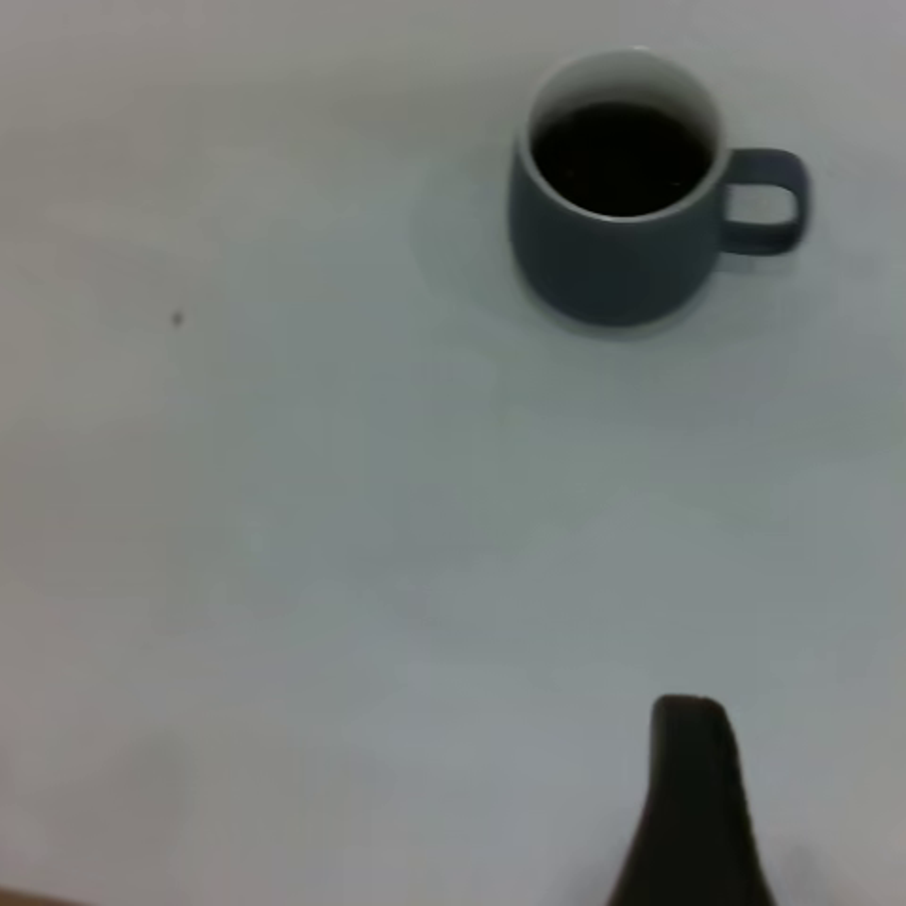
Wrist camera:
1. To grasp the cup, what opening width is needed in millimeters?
About 99 millimeters
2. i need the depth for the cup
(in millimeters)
About 466 millimeters
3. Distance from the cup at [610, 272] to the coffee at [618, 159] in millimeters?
About 61 millimeters
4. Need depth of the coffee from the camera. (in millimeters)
About 495 millimeters
